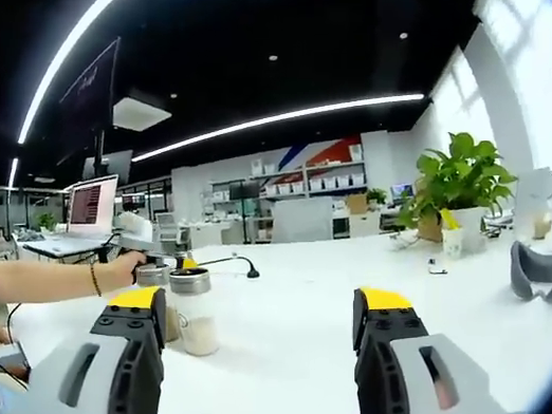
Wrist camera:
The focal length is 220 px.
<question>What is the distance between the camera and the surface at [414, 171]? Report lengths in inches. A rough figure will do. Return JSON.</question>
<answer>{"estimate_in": 179}</answer>
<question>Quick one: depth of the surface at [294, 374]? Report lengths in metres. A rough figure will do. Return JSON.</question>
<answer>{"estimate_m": 0.21}</answer>
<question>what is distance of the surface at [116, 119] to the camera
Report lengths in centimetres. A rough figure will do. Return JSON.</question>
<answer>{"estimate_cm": 267}</answer>
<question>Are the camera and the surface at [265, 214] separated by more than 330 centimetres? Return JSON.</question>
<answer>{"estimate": true}</answer>
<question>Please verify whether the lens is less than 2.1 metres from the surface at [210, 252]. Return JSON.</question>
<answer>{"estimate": true}</answer>
